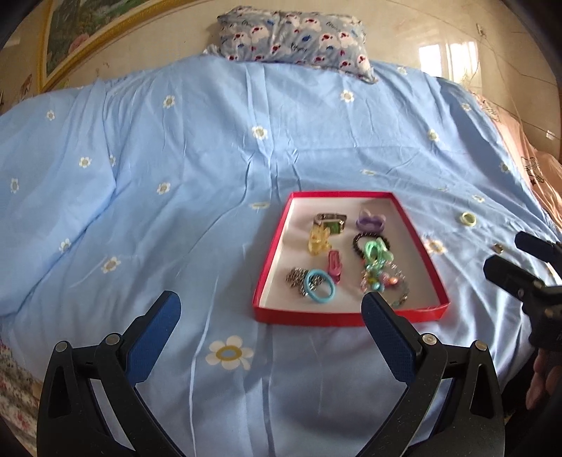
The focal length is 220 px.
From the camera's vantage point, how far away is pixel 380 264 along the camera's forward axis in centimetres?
24.0

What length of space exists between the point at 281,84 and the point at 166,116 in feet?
1.25

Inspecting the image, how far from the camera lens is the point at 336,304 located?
0.741ft

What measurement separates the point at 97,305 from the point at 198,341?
216 millimetres

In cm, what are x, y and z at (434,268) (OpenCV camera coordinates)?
(19.6, 4.4, 20.4)

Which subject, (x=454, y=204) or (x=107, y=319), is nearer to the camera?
(x=107, y=319)

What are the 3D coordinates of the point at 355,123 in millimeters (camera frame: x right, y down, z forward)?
(268, -340, 585)

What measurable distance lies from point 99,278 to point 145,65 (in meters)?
0.93

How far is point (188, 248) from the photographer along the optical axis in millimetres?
328

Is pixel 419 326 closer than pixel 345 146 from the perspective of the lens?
Yes

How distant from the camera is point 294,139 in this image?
597 millimetres

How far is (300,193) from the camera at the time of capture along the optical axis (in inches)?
17.13

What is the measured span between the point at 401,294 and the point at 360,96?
0.65 meters

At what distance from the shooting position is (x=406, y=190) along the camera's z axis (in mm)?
425

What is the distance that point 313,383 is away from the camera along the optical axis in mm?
146

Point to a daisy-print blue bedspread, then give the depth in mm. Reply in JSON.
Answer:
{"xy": [175, 183], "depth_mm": 590}

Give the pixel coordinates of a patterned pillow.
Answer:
[292,34]

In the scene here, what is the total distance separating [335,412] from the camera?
4.75 inches

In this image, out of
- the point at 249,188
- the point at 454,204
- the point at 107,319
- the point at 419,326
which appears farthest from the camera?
the point at 249,188
